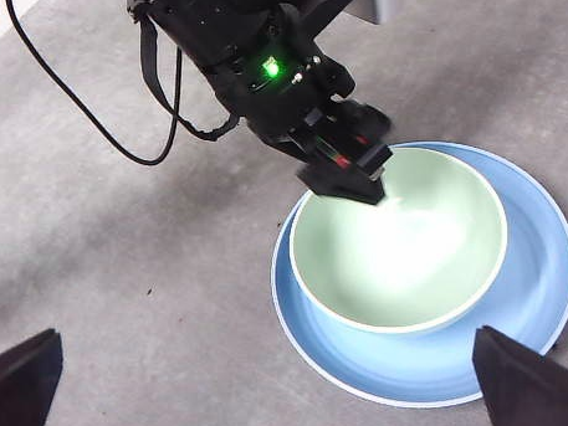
The distance separating the whole plate at pixel 538,312 and pixel 460,273 is roughly 0.053m.
Pixel 415,251 appears at a camera distance of 0.417m.
Comparing how far the whole plate at pixel 538,312 and pixel 205,155 are from the camera, the farther is pixel 205,155.
The range from the camera to pixel 249,76 is 0.297m.
The z-distance from the camera to pixel 379,172 is 0.349m.
Subtracting the depth of pixel 460,273 from that of pixel 86,101 gives 0.256m.
The distance between the lens and pixel 52,419 is 0.432m.
